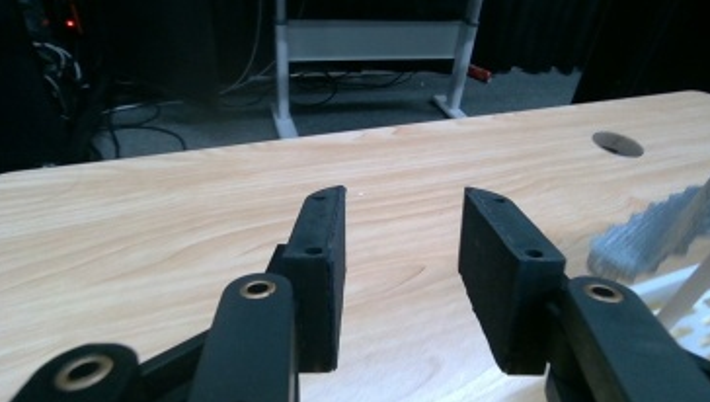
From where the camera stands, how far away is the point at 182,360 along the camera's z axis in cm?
6.2

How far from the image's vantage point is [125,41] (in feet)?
4.899

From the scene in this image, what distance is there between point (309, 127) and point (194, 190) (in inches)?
51.92

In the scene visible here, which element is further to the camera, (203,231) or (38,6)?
(38,6)

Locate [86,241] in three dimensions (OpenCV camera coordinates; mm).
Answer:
(-167, 25, 264)

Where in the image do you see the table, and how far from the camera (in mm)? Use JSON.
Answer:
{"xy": [619, 143], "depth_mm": 424}

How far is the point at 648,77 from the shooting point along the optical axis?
1.301m

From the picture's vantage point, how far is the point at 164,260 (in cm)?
25.7

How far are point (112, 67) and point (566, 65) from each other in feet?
7.419

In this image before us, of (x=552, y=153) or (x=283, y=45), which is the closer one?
(x=552, y=153)

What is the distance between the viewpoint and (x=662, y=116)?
0.484 m

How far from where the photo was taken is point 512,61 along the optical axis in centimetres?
222.1

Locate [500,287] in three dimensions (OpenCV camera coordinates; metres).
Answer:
(0.028, 0.017, 0.080)

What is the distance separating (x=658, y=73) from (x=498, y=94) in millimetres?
820

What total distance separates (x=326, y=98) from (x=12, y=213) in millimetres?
1588

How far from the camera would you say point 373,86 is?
1.936m

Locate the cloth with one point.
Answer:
(691,213)

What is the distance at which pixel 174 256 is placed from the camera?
260 mm
